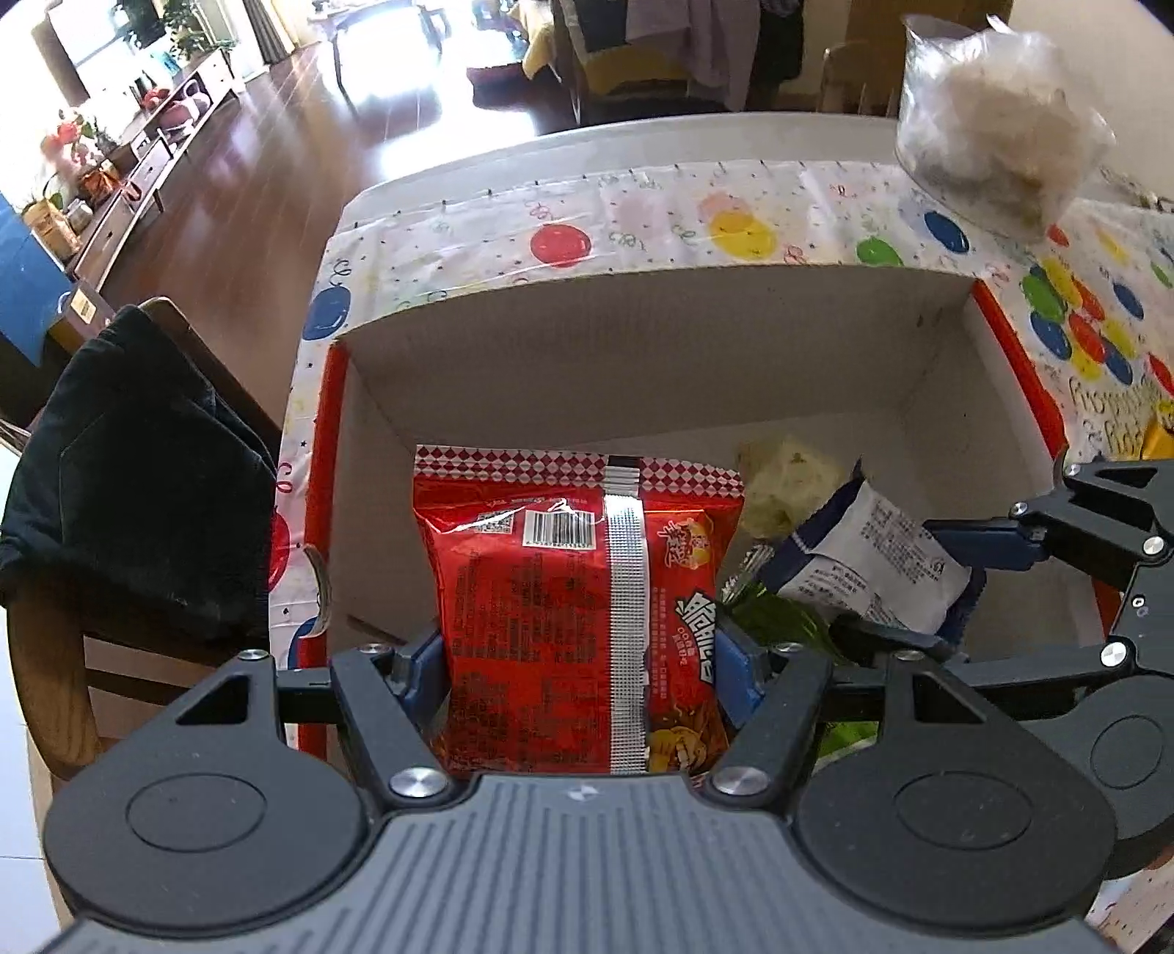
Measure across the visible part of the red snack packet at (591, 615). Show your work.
Physical size ≈ 6.8 cm
Edge pixels: (440, 608), (713, 621)
Apparent size = √((713 − 440)² + (621 − 608)²) = 273 px
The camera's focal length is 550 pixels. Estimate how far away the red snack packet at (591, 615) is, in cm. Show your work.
Distance = focal length × physical size / apparent size = 550 × 6.8 / 273 = 13.7 cm
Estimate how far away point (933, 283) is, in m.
0.19
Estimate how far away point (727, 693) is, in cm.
11.5
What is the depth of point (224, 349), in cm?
144.0
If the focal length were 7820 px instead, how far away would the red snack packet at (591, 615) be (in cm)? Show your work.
Distance = focal length × physical size / apparent size = 7820 × 6.8 / 273 = 194.8 cm
